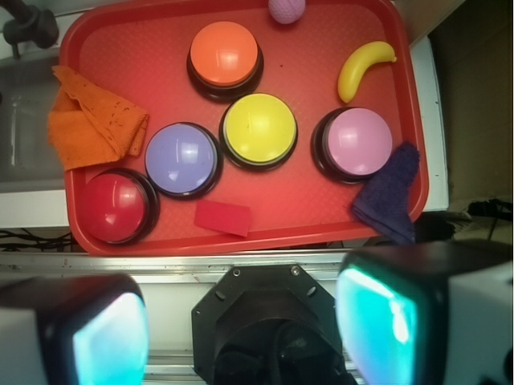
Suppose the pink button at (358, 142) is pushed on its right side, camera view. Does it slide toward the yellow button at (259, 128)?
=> Yes.
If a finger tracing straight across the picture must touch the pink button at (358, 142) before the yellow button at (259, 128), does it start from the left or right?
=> Right.
